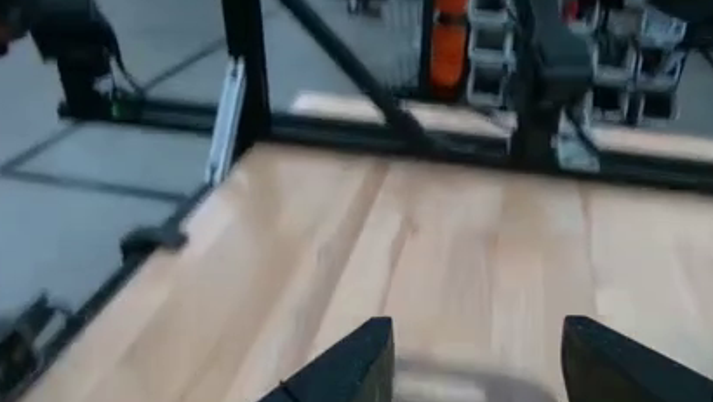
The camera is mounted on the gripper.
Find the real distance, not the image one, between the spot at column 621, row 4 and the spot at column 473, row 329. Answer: 2012 mm.
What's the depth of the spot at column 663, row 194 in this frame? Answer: 651 mm.
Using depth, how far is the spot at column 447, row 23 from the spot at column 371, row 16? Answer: 1334 mm.
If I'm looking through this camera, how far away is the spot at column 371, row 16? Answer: 3878 mm.
